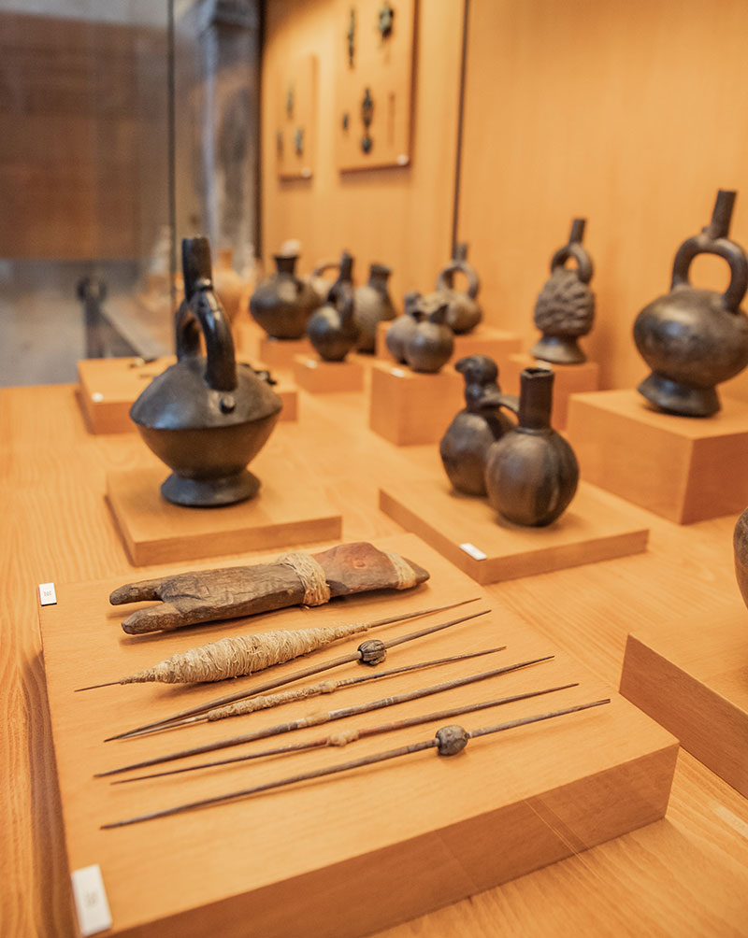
Has the long thin pointed needle @ (x=348, y=765) got more than 70 inches of space between it and the camera?
A) No B) Yes
Answer: A
Has the wooden pedestal block @ (x=510, y=540) got more than 53 inches of space between it and the camera?
A) Yes B) No
Answer: B
Has the ceramic stirrup spout vessel @ (x=207, y=401) got more than 20 inches of space between it and the camera?
A) Yes B) No
Answer: A
Has the round-bodied ceramic bottle @ (x=532, y=460) got more than 90 inches of space between it and the camera?
A) No B) Yes
Answer: A
Has point (x=602, y=426) got more than 80 inches of space between it and the camera?
A) Yes B) No
Answer: B
Has point (x=156, y=628) got more than 16 inches of space between it and the camera?
A) No B) Yes
Answer: B
What's the depth of point (x=647, y=738) in this frame?
A) 28 inches B) 41 inches C) 19 inches
Answer: A
